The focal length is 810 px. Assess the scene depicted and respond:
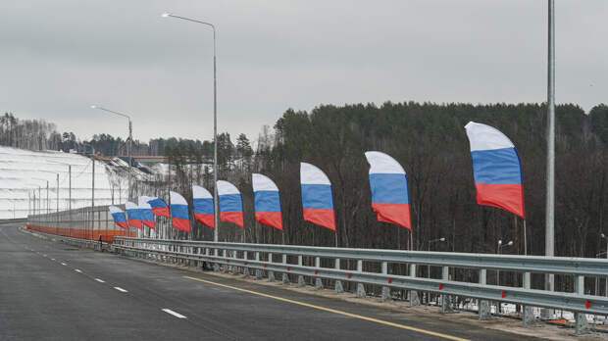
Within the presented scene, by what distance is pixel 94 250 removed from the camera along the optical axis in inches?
2542

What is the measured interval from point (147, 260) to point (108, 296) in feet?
83.0

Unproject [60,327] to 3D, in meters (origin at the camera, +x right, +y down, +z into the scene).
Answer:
(-3.81, 2.46, 12.72)

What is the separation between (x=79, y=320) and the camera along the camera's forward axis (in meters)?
13.8

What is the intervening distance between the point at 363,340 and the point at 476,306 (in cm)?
4300

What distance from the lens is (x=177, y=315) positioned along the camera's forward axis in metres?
14.8

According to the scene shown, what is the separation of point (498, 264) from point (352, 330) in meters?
2.89

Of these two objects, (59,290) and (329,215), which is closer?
(59,290)

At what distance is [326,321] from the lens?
13.9m

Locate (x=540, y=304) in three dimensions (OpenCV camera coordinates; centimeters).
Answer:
(358, 202, 1230)

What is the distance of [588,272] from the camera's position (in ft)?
37.0

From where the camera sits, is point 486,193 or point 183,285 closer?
point 486,193

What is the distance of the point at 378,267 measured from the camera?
76562mm

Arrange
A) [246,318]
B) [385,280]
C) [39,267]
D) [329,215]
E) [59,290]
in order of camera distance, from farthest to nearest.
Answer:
[39,267], [329,215], [59,290], [385,280], [246,318]

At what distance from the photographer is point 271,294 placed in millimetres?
20484

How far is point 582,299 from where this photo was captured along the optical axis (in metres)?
11.4

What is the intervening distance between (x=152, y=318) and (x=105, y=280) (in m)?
11.7

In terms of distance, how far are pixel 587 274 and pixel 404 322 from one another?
3.49 m

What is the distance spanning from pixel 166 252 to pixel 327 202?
645 inches

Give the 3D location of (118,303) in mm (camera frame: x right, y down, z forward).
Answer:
(-3942, 2819, 17266)

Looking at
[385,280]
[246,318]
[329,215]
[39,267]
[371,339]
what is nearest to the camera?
[371,339]

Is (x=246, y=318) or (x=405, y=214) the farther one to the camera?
(x=405, y=214)

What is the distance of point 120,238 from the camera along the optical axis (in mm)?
55406
